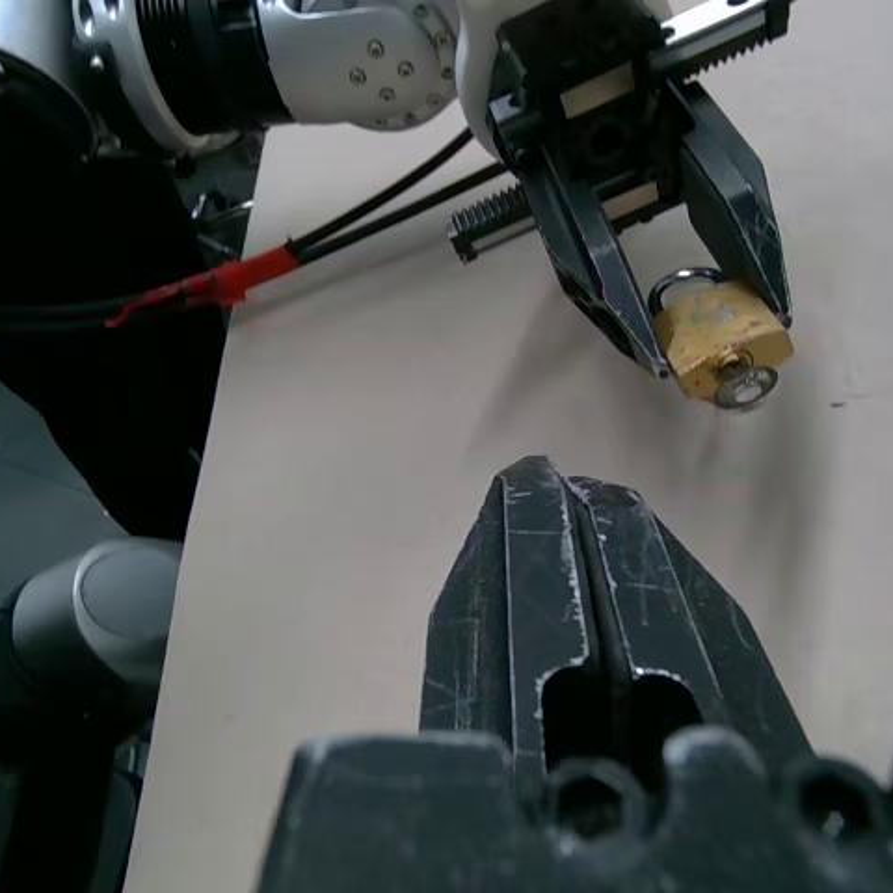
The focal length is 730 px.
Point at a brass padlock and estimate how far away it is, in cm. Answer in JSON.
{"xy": [724, 343], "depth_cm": 15.1}
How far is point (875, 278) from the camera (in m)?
0.230
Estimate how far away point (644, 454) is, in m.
0.212
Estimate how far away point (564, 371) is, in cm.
23.9
